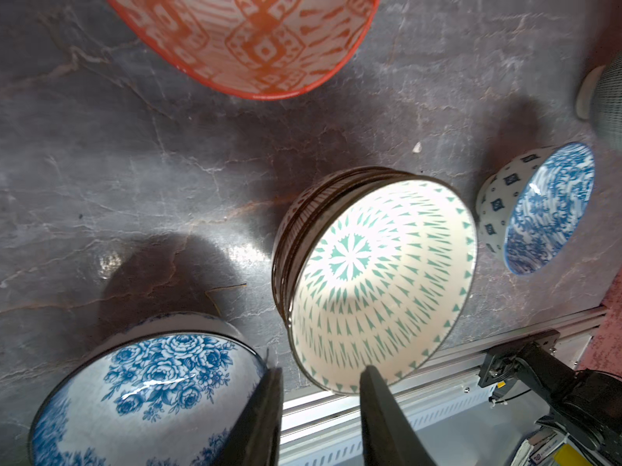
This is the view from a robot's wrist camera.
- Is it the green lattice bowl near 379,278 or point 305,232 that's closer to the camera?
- Looks like point 305,232.
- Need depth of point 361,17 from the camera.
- The depth is 11.7 cm.
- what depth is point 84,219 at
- Looks like 15.2 cm.
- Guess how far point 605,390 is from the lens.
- It's roughly 31.9 cm from the lens.
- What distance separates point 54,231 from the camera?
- I'd estimate 14.9 cm.
